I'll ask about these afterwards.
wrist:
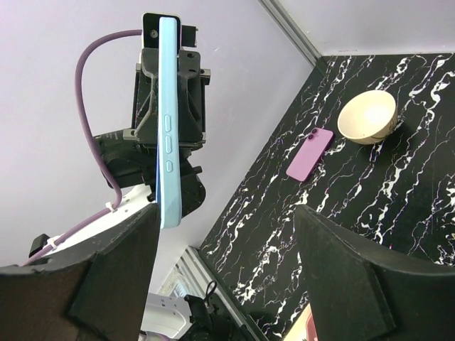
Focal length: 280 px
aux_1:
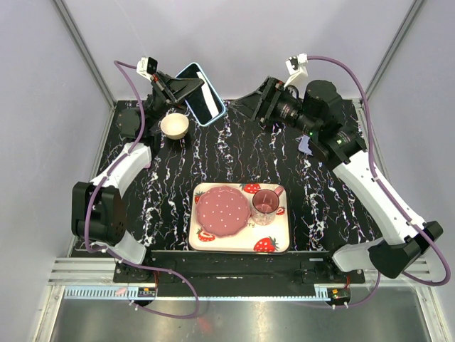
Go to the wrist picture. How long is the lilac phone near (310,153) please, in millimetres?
148

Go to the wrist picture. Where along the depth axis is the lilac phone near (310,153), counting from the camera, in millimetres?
705

